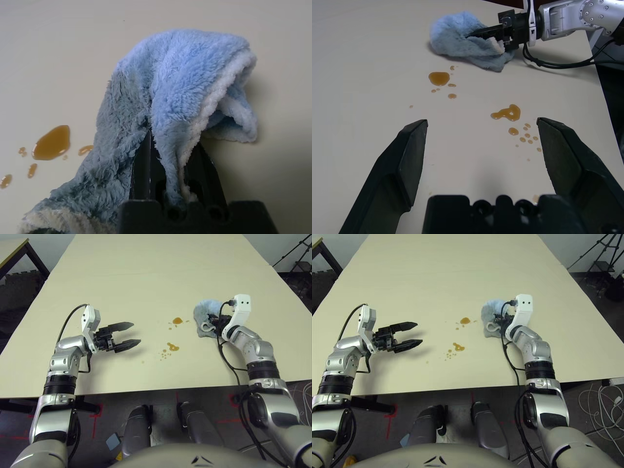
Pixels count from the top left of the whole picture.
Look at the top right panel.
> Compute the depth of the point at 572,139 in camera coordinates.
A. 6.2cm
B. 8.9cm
B
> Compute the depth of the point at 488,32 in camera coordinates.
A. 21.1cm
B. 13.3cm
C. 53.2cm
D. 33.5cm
D
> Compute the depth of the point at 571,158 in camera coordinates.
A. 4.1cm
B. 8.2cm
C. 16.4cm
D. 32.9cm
B
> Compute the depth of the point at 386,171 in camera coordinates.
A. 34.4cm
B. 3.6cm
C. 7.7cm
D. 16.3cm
C
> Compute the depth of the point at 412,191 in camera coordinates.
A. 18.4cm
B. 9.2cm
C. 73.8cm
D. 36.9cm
B
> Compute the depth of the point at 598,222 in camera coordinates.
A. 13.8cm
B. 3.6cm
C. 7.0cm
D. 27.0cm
C
